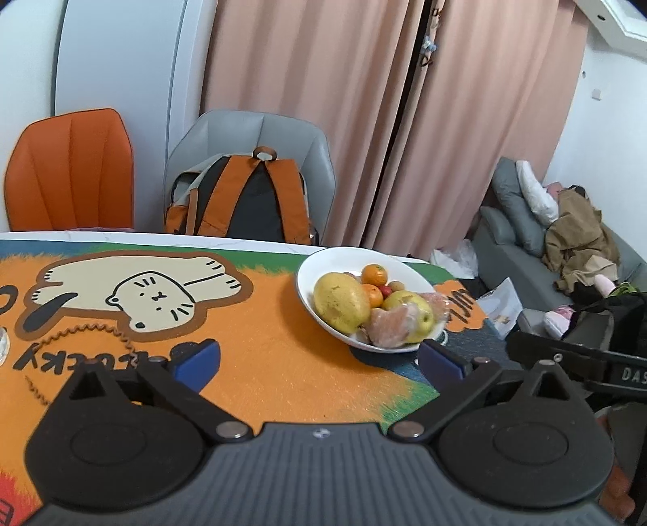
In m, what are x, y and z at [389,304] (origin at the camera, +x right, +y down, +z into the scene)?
(0.082, 0.040, 0.346)

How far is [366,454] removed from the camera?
52 millimetres

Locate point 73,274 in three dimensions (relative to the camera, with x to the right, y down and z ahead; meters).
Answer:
(-0.354, 0.006, 0.326)

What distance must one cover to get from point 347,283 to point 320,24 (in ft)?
4.415

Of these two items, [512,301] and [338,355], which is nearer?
[338,355]

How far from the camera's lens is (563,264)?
1.479 metres

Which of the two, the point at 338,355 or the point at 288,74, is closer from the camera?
the point at 338,355

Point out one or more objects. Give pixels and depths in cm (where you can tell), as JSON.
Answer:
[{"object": "sofa", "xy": [522, 251], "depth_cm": 167.2}, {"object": "orange chair", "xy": [68, 170]}, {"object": "white bowl", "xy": [307, 266], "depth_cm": 40.0}, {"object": "large yellow fruit", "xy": [339, 301], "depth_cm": 32.6}, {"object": "orange-and-black backpack", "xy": [243, 198], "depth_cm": 67.8}]

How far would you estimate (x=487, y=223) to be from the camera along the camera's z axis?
180.7cm

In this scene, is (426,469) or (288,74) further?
(288,74)

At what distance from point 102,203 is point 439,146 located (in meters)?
1.645

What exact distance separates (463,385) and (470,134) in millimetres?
1862

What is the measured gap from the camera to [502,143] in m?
1.596

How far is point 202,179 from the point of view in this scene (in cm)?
68.3

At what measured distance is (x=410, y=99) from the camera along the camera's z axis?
1.333m

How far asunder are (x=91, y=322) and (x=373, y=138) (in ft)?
4.893

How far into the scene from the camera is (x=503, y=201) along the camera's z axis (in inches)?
68.97

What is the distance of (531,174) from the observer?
166.9cm
